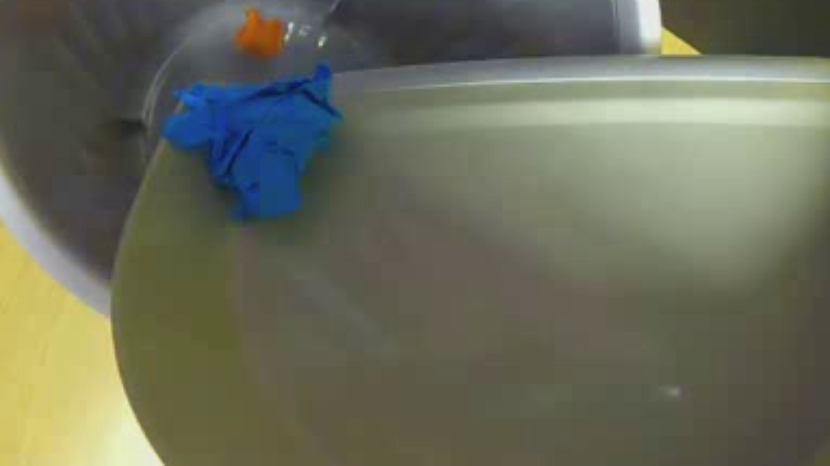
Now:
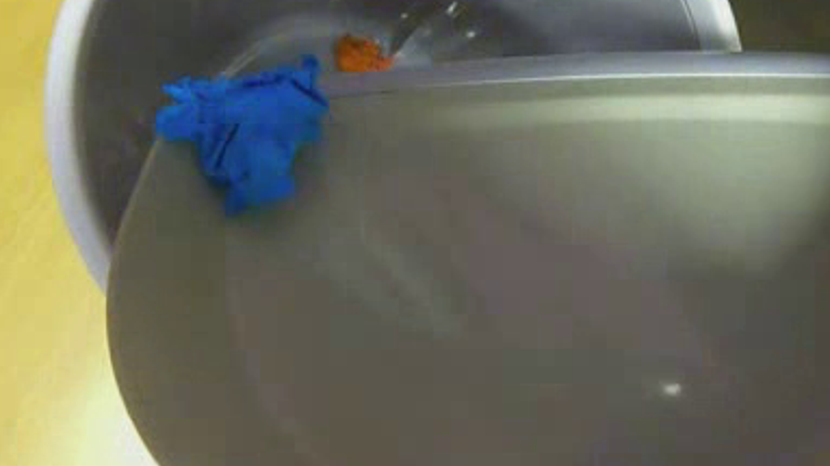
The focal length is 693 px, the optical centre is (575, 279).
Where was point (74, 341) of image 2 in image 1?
[72, 373]
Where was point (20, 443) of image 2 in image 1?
out of view
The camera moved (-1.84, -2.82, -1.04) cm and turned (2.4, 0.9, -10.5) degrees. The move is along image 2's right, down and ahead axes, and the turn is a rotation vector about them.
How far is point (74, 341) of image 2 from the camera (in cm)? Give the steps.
Match in image 1: (72, 373)
Lens distortion: too large to triangulate
Depth ≈ 34.5 cm
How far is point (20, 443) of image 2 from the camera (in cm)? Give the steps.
Match in image 1: out of view, so can't triangulate
Depth ≈ 32.6 cm
